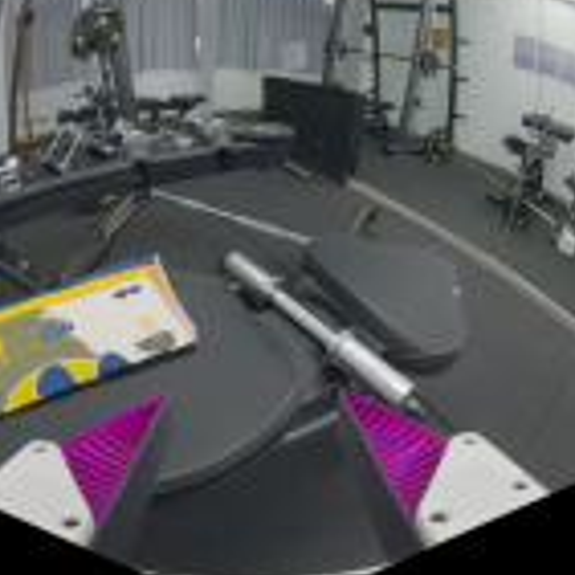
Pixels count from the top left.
Question: What's the range from the camera to point (218, 226)? Round it.
Answer: The distance from the camera to point (218, 226) is 6 ft.

Question: Out of point (124, 340) and point (479, 222), which is closer in?
Answer: Comparing point (124, 340) and point (479, 222), the smaller distance from the camera belongs to point (124, 340).

Question: Can you tell me which is farther away, point (511, 22) or point (356, 26)?
Answer: Of the two, point (511, 22) and point (356, 26), the farther is point (356, 26).

